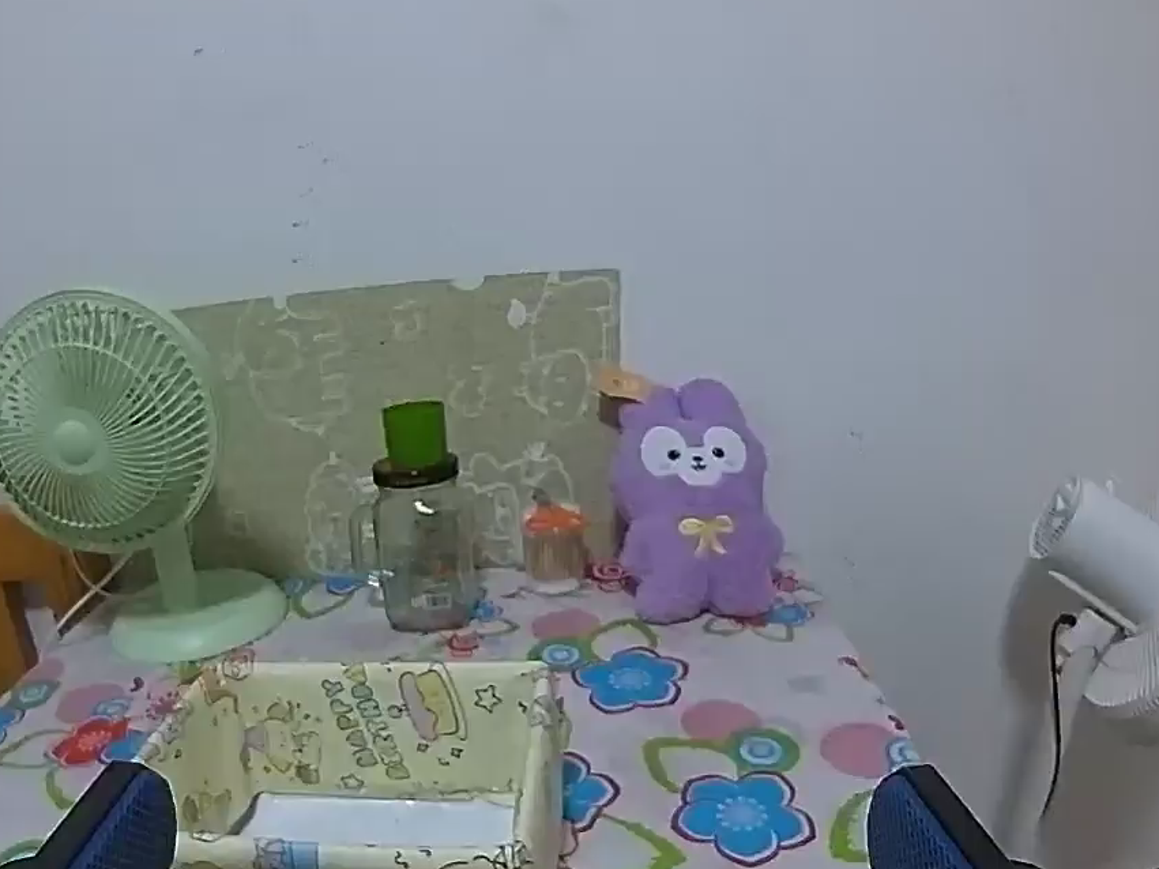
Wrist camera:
How far back from the lens is the green desk fan in inches? Roughly is fine. That's 22 in.
What's the length of the vector from the purple plush bunny at 688,480 to the green desk fan at 98,437 in inches? Roughly is fine. My estimate is 18 in.
Would you mind estimating how wide the purple plush bunny is in inches? Roughly is fine. I'd put it at 5 in.
